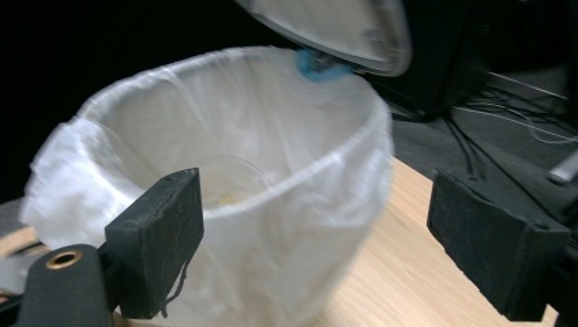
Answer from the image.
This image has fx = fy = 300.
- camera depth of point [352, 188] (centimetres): 19.8
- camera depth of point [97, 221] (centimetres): 15.6
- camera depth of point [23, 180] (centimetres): 103.0
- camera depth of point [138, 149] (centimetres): 26.9
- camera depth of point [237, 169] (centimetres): 37.7
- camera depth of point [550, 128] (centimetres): 166.5
